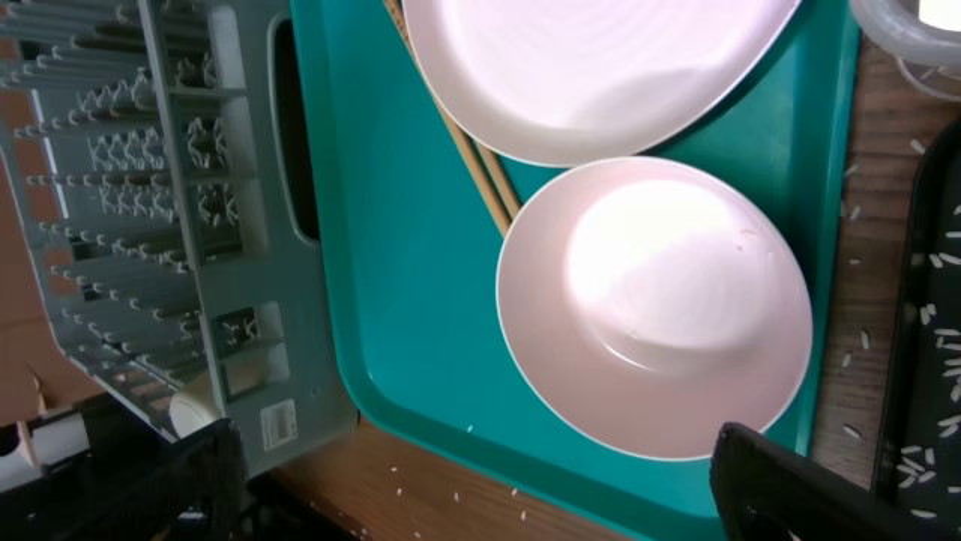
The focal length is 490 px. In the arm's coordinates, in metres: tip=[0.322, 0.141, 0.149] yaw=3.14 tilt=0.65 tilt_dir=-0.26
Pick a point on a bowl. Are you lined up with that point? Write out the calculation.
Bowl: pixel (655, 302)
Going straight down, the gripper lands at: (683, 274)
Offset right in the image: about -0.011 m
Offset up in the image: about -0.015 m
Image right, in the arm's axes = (cos(yaw), sin(yaw)) = (cos(3.14), sin(3.14)) = (-1.000, 0.002)
Image up, in the arm's axes = (-sin(yaw), cos(yaw)) = (-0.002, -1.000)
Move = offset right * image right + offset up * image up = -0.011 * (-1.000, 0.002) + (-0.015) * (-0.002, -1.000) = (0.011, 0.015) m
New position = tip + move = (0.322, 0.141) + (0.011, 0.015) = (0.333, 0.156) m
Distance to move = sqrt(0.011^2 + 0.015^2) = 0.019 m
Lined up (within 0.02 m)? 0.019 < 0.02, so yes
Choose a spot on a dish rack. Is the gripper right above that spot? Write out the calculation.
Dish rack: pixel (161, 81)
Going straight down, the gripper lands at: (683, 274)
Offset right in the image: about -0.269 m
Offset up in the image: about 0.087 m
Image right, in the arm's axes = (cos(yaw), sin(yaw)) = (cos(3.14), sin(3.14)) = (-1.000, 0.002)
Image up, in the arm's axes = (-sin(yaw), cos(yaw)) = (-0.002, -1.000)
Move = offset right * image right + offset up * image up = -0.269 * (-1.000, 0.002) + 0.087 * (-0.002, -1.000) = (0.269, -0.088) m
New position = tip + move = (0.322, 0.141) + (0.269, -0.088) = (0.591, 0.053) m
Distance to move = sqrt(0.269^2 + (-0.088)^2) = 0.283 m
Lined up (within 0.02 m)? 0.283 >= 0.02, so no
